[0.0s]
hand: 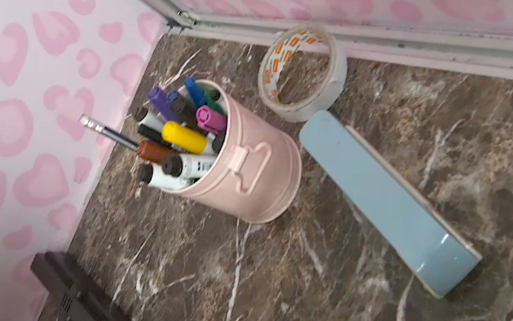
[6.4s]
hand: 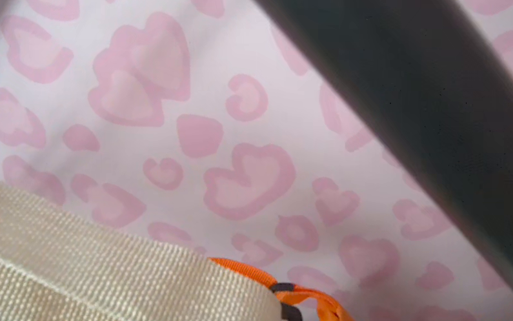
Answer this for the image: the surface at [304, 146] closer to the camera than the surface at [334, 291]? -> Yes.
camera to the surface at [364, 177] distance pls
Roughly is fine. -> Approximately 0.32 m.
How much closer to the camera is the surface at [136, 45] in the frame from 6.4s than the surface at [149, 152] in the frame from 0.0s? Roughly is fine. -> 0.10 m.
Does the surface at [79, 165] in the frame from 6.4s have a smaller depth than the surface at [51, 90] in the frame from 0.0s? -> Yes.
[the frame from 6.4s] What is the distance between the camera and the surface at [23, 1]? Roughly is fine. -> Approximately 0.29 m.
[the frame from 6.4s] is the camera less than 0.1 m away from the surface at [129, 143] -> No.
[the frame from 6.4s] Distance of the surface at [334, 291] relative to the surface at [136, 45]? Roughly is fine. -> Approximately 0.24 m.
